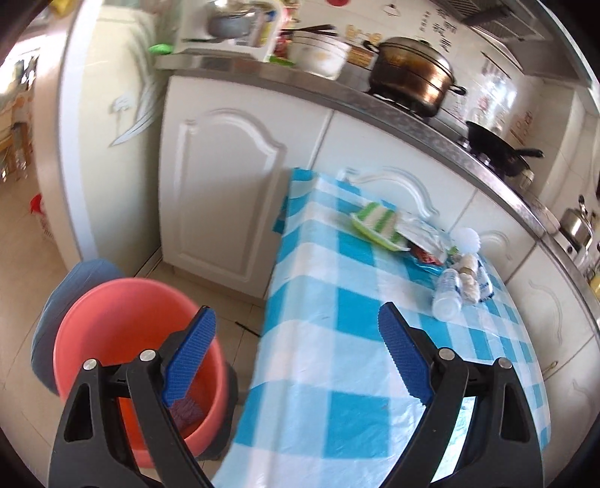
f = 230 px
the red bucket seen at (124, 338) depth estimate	264 millimetres
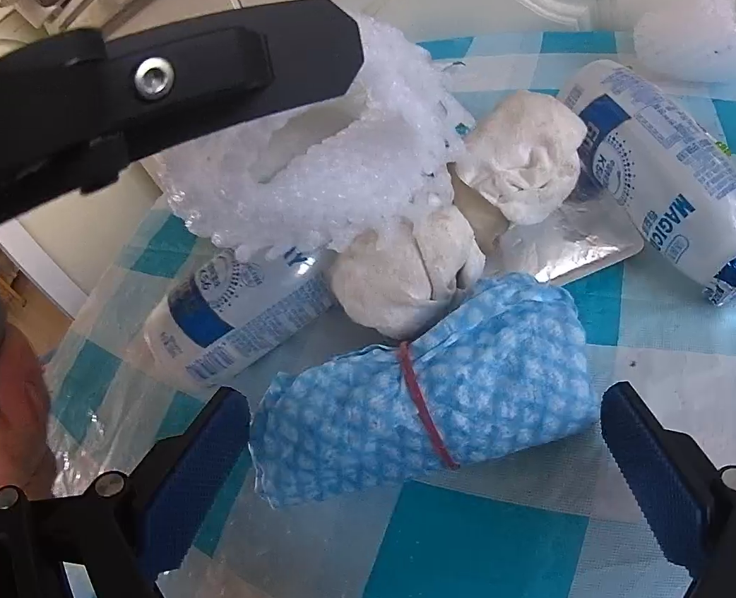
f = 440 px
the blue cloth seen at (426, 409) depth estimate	101 millimetres
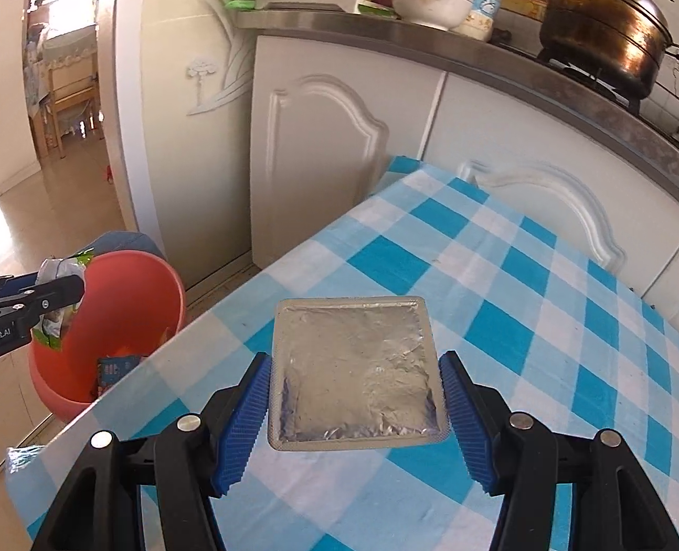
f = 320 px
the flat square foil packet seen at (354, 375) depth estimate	116 millimetres
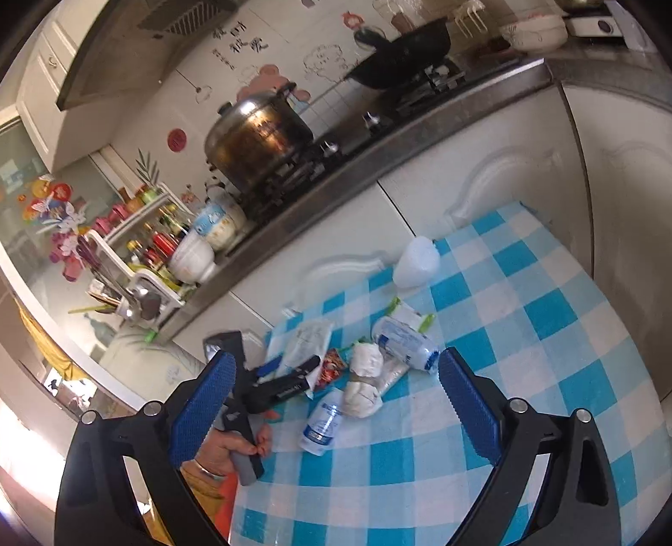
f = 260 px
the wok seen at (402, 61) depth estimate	397 millimetres
